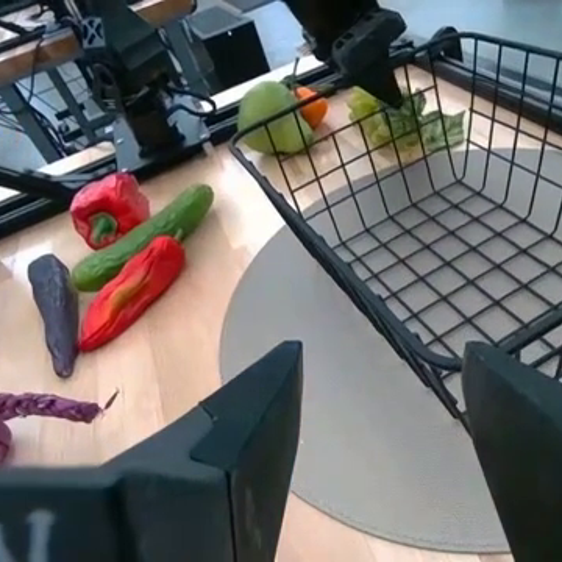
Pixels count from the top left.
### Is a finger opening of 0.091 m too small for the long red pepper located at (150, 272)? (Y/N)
N.

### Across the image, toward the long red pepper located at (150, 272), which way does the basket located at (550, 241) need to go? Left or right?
Left.

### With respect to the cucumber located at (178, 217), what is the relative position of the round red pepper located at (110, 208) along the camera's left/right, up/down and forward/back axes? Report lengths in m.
Left 0.072 m; up 0.011 m; forward 0.007 m.

